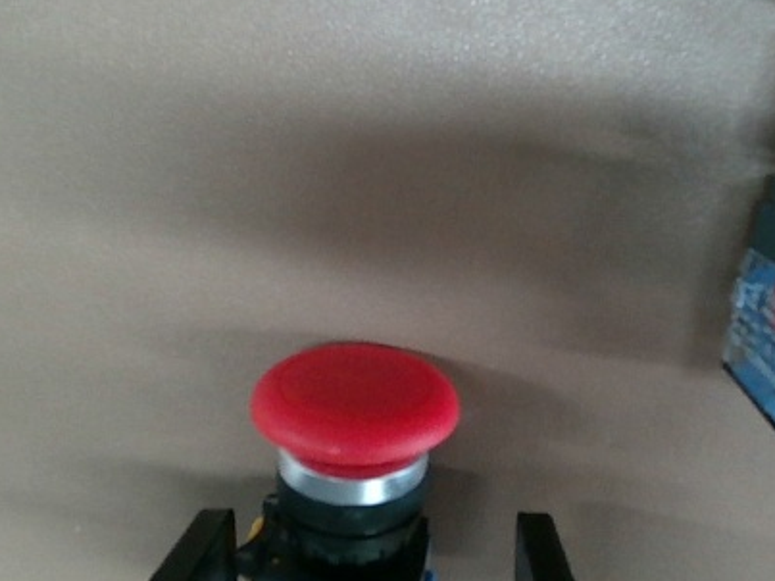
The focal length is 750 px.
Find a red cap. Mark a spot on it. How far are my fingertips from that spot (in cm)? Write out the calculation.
Where the fingertips would meet: at (380, 551), depth ≈ 16.4 cm
Red cap: at (354, 410), depth ≈ 13.5 cm
Forward = object depth - fingertip depth = 13.5 - 16.4 = -2.9 cm
Right of the fingertips ≈ -0.3 cm
Down from the fingertips ≈ -3.6 cm
Straight-line distance = sqrt(forward^2 + right^2 + down^2) = sqrt((-2.9)^2 + (-0.3)^2 + (-3.6)^2) = 4.6 cm
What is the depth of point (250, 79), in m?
0.146
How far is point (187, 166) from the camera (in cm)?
15.2
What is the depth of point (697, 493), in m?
0.160
